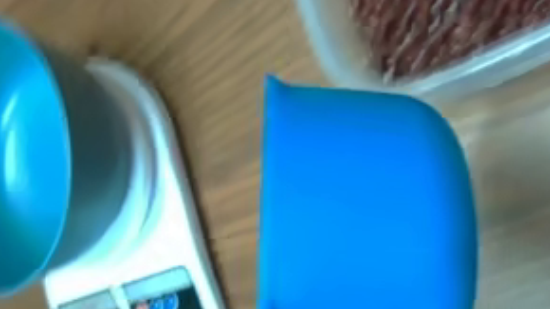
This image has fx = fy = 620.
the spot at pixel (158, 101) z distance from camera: 42.0 cm
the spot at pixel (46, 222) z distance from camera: 43.9 cm
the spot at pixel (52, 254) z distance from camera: 34.3 cm
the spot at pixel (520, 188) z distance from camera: 30.8 cm
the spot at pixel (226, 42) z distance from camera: 40.7 cm
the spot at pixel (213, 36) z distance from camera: 41.2 cm
